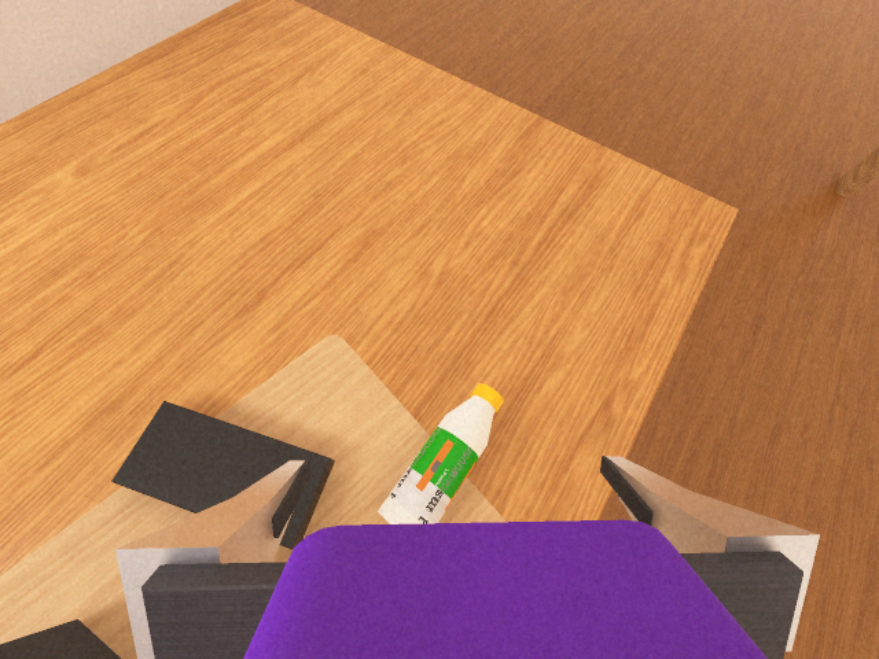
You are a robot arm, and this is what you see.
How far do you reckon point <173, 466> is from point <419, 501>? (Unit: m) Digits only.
0.218
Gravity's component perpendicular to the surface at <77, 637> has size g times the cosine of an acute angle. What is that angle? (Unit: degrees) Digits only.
90
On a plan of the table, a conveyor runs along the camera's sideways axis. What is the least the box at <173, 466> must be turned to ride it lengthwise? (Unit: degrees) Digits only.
17
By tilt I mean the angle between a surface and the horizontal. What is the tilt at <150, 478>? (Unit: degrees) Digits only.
0
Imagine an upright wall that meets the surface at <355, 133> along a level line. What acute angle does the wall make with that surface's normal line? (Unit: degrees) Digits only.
0
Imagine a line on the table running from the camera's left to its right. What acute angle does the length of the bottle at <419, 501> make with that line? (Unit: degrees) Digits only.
55
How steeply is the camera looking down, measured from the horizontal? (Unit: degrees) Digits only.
64
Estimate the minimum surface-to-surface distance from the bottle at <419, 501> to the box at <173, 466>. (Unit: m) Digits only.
0.056
